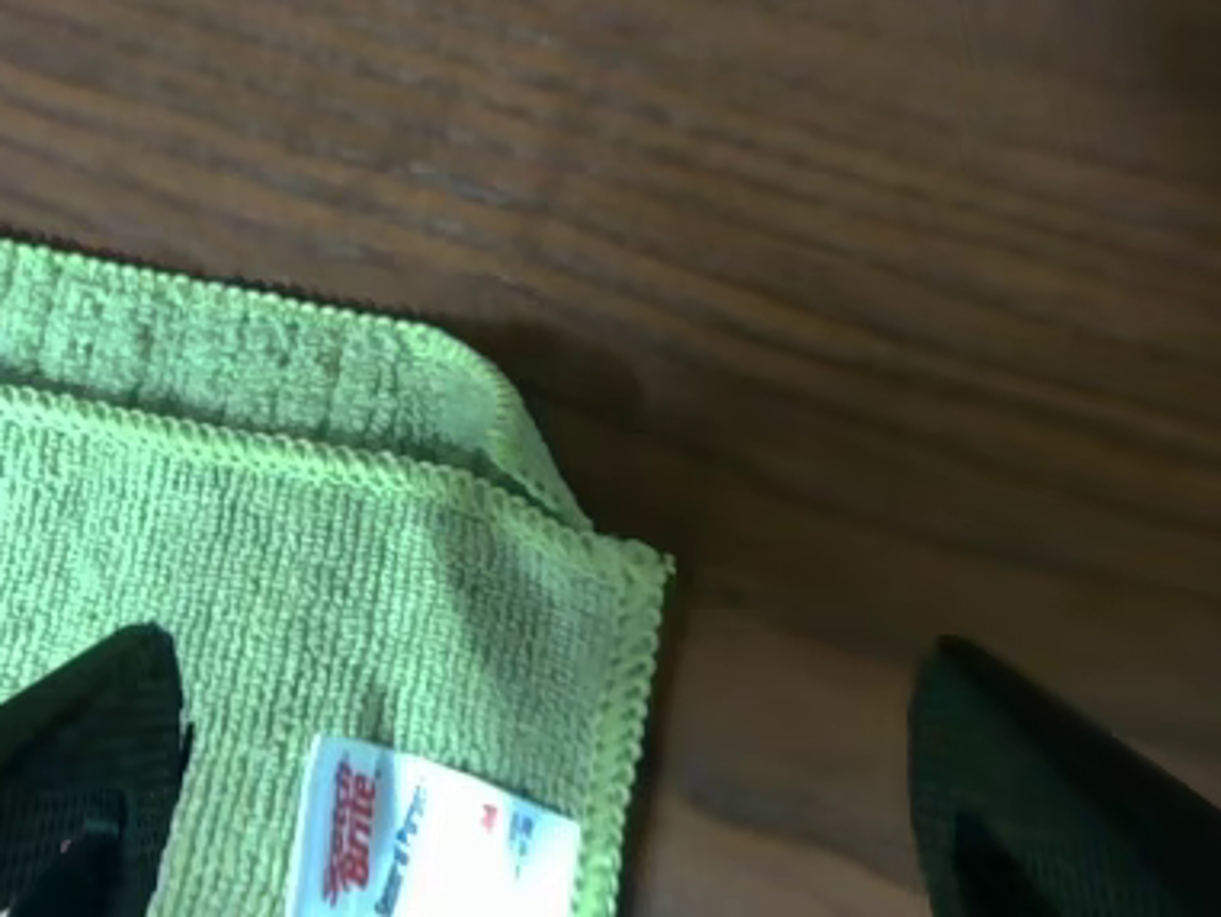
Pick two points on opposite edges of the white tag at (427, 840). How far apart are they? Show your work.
Real size ≈ 3.7 cm
Edge pixels: (300, 825), (573, 859)
Size in the image = sqrt((573 - 300)^2 + (859 - 825)^2) = 275 px
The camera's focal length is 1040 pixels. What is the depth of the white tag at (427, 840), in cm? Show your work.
Distance from the camera = focal length * real size / size in the image = 1040 * 3.7 / 275 = 14.0 cm
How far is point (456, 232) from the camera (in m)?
0.151
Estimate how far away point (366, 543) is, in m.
0.143
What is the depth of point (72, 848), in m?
0.077
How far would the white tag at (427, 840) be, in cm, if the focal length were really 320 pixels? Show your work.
Distance from the camera = focal length * real size / size in the image = 320 * 3.7 / 275 = 4.3 cm
